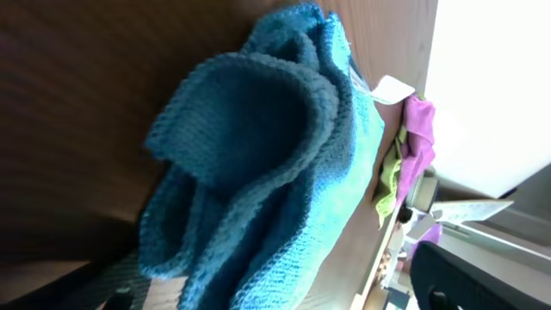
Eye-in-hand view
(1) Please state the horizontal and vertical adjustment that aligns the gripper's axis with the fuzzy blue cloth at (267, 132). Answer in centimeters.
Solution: To center the fuzzy blue cloth at (267, 132) on the tool axis, the gripper moves 0.2 centimeters left and 4.2 centimeters up.
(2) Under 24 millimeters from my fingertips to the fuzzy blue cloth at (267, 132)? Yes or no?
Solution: no
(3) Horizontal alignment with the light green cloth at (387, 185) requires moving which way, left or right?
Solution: Compared with the jaws, the light green cloth at (387, 185) is off to the right.
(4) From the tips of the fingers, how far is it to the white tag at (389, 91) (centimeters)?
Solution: The Euclidean distance from the gripper fingertips to the white tag at (389, 91) is 9.3 centimeters.
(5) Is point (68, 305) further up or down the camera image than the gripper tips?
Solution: In the camera image, point (68, 305) appears further down.
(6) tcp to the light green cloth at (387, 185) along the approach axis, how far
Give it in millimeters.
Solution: Looking down the gripper's axis, the fingertips are behind the light green cloth at (387, 185) by 330 millimeters.
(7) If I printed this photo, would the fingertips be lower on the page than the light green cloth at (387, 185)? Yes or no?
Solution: Yes.
